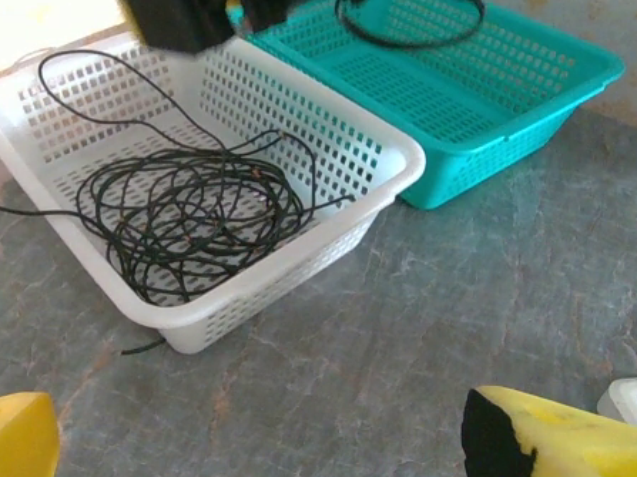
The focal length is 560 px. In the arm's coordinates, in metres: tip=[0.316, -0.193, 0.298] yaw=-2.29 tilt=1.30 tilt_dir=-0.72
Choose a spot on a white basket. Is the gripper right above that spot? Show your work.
White basket: pixel (368, 154)
Going straight down, the gripper lands: below the picture
Error right in the picture ≈ 0.097 m
Error up in the picture ≈ 0.340 m
Picture right, in the arm's axes = (cos(yaw), sin(yaw)) = (cos(-2.29), sin(-2.29)) = (-0.659, -0.752)
Picture up, in the arm's axes = (-sin(yaw), cos(yaw)) = (0.752, -0.659)
Move = error right × picture right + error up × picture up = 0.097 × (-0.659, -0.752) + 0.340 × (0.752, -0.659) = (0.192, -0.297) m
Target = tip + move = (0.316, -0.193) + (0.192, -0.297) = (0.508, -0.490) m
Distance to move = √(0.192² + (-0.297)²) = 0.354 m
Lined up (within 0.02 m)? 0.354 ≥ 0.02, so no
